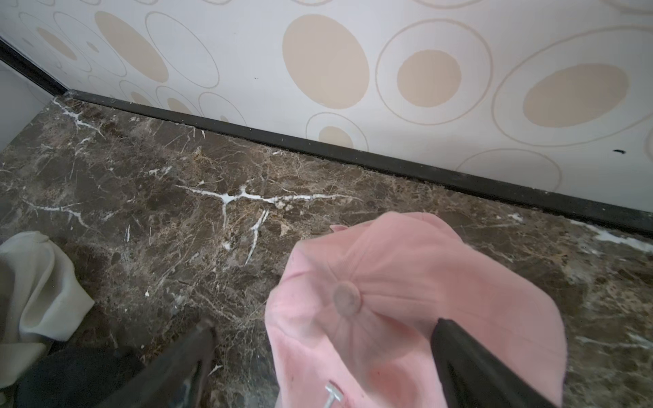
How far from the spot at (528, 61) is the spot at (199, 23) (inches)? Straight line: 13.4 in.
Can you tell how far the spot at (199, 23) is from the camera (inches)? The spot at (199, 23) sits about 10.8 in away.
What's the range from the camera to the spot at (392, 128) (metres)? It's 0.289 m away.
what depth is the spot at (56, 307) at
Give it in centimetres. 27.3 cm, roughly.
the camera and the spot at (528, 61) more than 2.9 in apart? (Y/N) Y.
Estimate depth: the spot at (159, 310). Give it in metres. I'd say 0.285 m.
